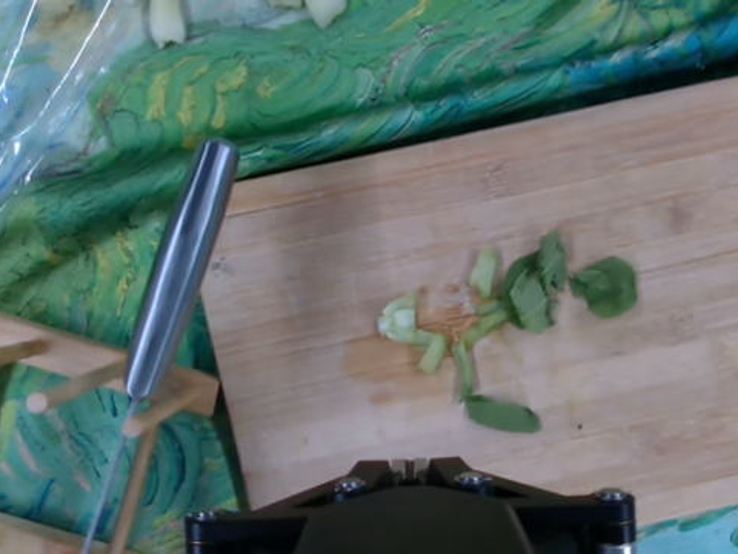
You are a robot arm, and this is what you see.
Prompt: i need the depth for the bamboo cutting board located at 657,183
Response: about 378mm

Prompt: What distance is the point at 309,100 from the camera at?
Response: about 400mm

Prompt: What's the depth of the point at 319,377 in this frame?
Response: about 391mm

Prompt: Guess how far the point at 366,177 is from the lens.
Response: about 384mm

Prompt: Depth reading at the point at 429,380?
Response: about 389mm

Prompt: What distance separates the point at 563,347 from the camera?
Response: about 384mm

Prompt: I want to know how far the point at 565,90 is from the camera.
Response: about 370mm

